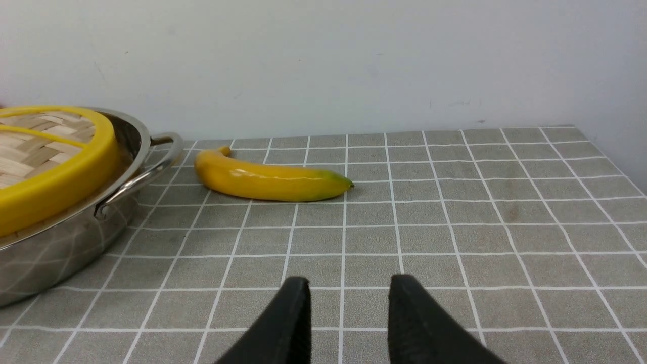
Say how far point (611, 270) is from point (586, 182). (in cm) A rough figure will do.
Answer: 13 cm
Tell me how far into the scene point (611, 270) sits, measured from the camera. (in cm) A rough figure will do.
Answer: 35 cm
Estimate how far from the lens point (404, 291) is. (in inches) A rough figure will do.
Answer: 4 in
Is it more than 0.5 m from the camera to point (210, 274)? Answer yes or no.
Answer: no
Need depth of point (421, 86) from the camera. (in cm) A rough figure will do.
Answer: 56 cm
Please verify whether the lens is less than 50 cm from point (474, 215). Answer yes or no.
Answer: yes
